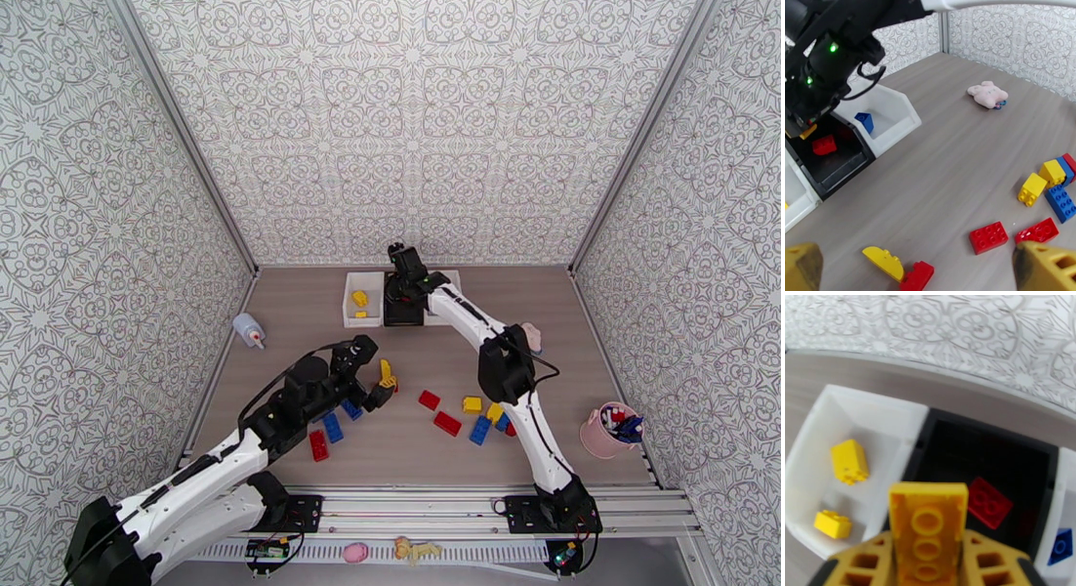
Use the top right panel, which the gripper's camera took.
Input: For the fingers to point straight at the yellow curved lego near 884,262, how much horizontal and vertical travel is needed in cm? Answer in a sentence.
Output: That's 3.8 centimeters left and 15.4 centimeters down.
Input: the red lego near 912,284 relative to the jaws, all three axes please
In cm, please. Tell me briefly.
Output: 0.2 centimeters left, 15.9 centimeters down and 7.1 centimeters forward.
Input: how far forward along the gripper's pointing direction is the yellow curved lego near 884,262 relative to the finger tips
In cm, please. Tell me briefly.
Output: 10.0 centimeters in the pointing direction.
